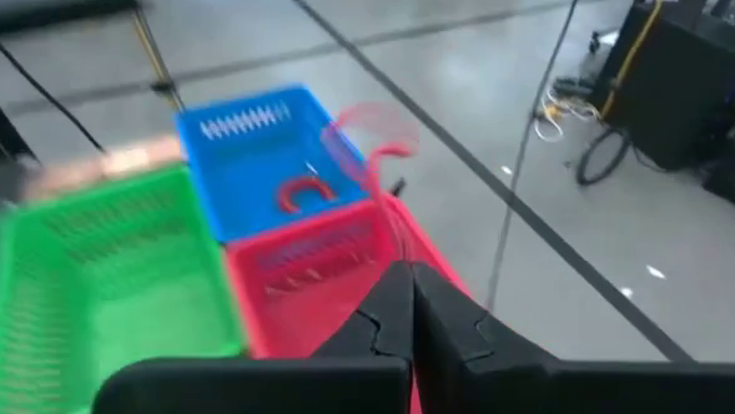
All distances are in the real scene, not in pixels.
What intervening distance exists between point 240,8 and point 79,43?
1.190 metres

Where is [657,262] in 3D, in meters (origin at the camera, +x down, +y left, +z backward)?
(0.211, -1.100, -1.500)

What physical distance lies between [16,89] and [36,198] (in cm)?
258.3

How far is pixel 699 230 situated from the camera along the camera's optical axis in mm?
1618

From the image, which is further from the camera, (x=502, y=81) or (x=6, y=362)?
(x=502, y=81)

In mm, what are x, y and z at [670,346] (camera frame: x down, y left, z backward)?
(447, -974, -1263)

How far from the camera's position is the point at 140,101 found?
7.565 ft

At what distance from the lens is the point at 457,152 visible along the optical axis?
6.456ft

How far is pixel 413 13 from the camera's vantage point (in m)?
3.306

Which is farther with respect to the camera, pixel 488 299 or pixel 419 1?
pixel 419 1

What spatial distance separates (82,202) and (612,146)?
2.180 m

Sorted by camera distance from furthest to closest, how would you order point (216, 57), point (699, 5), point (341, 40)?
point (341, 40)
point (216, 57)
point (699, 5)

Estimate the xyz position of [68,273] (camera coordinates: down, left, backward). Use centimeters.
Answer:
(4.5, 20.3, -27.5)

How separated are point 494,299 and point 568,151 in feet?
3.335

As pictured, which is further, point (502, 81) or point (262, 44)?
point (262, 44)

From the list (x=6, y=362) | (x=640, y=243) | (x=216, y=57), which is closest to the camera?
(x=6, y=362)

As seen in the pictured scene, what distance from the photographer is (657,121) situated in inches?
71.48

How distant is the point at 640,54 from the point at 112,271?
2.172 meters

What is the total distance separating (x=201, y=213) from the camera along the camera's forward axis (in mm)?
266

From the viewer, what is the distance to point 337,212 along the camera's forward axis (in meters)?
0.255

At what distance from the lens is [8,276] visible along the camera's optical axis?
225mm

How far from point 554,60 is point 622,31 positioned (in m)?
0.817

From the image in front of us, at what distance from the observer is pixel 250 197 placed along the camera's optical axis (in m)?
0.343
